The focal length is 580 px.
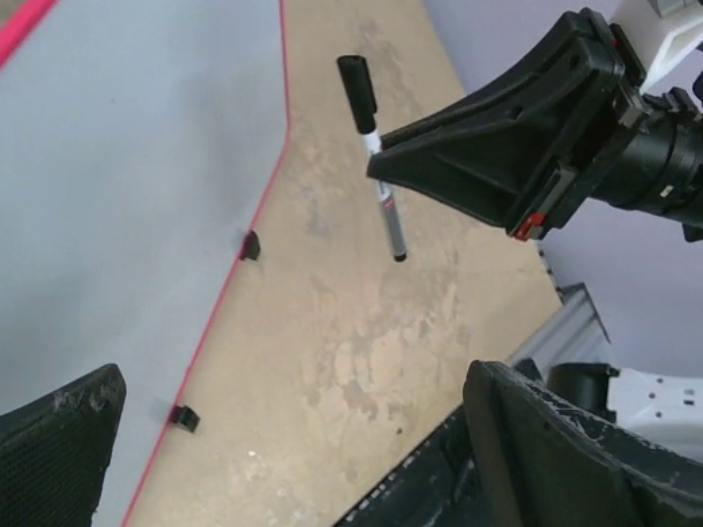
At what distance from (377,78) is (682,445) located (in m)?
0.50

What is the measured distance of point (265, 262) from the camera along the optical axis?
0.54 metres

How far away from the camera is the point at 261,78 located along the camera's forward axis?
43.9 cm

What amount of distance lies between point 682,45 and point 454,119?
10.4 cm

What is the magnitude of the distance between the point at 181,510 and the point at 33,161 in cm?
31.9

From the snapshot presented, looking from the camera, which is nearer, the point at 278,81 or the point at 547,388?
the point at 278,81

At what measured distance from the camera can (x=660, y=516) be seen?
0.07m

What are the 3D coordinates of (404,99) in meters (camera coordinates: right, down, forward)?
(0.065, -0.205, 0.729)

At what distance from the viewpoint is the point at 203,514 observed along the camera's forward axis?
0.44 metres

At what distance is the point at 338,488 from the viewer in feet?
1.71

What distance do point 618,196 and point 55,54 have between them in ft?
0.86

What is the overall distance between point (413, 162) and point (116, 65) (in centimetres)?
15.0

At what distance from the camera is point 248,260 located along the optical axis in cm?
52.5

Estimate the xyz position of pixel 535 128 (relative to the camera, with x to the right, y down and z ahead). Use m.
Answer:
(0.087, -0.064, 0.280)

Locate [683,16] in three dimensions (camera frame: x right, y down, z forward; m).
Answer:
(0.136, -0.101, 0.242)

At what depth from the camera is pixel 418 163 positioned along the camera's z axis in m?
0.31

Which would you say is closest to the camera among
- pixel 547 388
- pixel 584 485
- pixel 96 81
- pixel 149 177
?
pixel 584 485

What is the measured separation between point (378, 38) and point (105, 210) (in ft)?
1.81

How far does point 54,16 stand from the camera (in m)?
0.20

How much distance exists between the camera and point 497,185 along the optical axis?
0.31 metres

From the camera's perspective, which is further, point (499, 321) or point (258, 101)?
point (499, 321)

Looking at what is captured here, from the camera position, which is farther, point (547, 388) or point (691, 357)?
point (691, 357)

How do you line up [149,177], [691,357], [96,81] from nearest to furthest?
[96,81], [149,177], [691,357]
